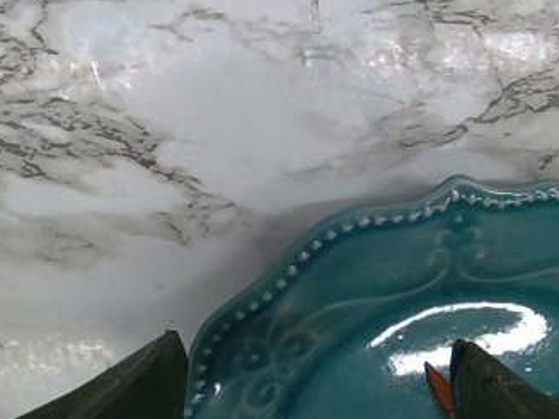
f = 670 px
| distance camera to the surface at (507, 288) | 198 millimeters |
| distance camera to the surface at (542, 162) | 206 millimeters |
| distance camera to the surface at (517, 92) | 202 millimeters |
